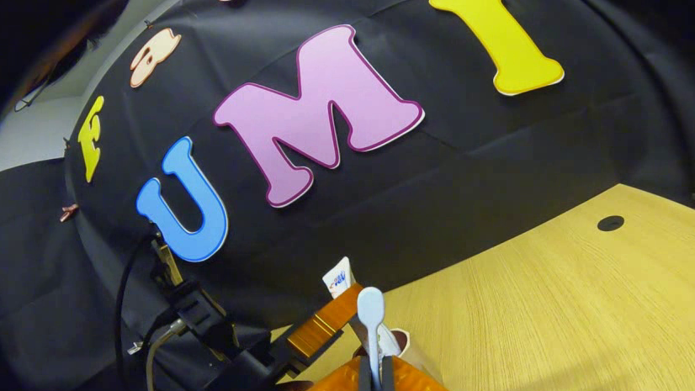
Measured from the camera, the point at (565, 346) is 6.5 in away.
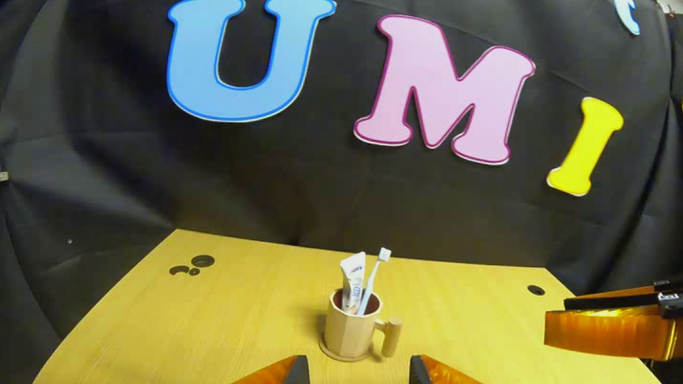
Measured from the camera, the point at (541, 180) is 24.7 in away.
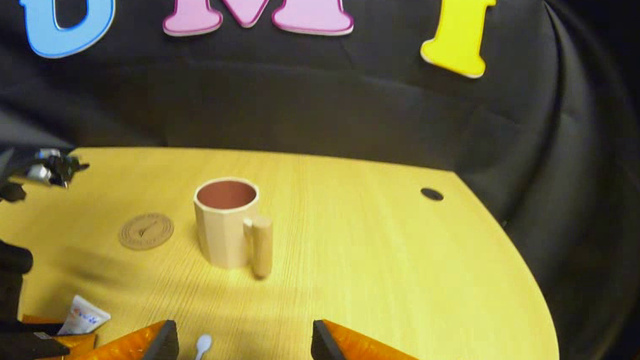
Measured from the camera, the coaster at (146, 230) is 13.5 in away.
